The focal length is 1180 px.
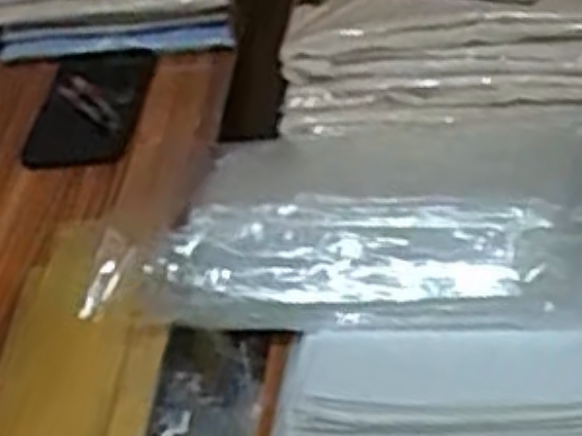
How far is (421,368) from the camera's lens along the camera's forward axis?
672 millimetres

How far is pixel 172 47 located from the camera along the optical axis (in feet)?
3.555

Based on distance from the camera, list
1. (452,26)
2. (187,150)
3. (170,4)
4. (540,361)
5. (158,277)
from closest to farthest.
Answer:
(540,361)
(158,277)
(452,26)
(187,150)
(170,4)

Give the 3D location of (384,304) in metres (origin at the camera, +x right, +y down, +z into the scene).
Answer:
(0.055, 0.051, 0.697)

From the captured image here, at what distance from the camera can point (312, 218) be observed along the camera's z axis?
0.716 m

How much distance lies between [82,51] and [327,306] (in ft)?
1.600

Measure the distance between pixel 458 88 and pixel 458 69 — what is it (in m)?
0.016

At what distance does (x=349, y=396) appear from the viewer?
0.668 metres

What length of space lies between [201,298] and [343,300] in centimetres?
9.0

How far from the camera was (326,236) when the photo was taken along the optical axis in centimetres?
71.3

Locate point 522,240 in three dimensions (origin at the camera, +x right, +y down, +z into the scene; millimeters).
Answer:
(135, 13, 680)

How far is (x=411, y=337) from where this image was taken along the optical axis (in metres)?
0.685

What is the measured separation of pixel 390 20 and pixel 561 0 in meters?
0.123

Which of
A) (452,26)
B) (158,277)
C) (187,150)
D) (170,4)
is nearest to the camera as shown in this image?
(158,277)

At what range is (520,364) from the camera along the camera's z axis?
65.6 cm

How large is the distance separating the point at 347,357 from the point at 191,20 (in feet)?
1.549

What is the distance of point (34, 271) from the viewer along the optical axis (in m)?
0.853

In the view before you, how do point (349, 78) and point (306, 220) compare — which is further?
point (349, 78)

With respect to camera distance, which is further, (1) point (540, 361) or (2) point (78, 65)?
(2) point (78, 65)

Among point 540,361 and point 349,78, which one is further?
point 349,78

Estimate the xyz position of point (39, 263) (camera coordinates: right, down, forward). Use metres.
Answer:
(-0.176, 0.032, 0.853)

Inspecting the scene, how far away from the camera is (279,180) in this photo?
0.868 m

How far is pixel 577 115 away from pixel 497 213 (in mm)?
180
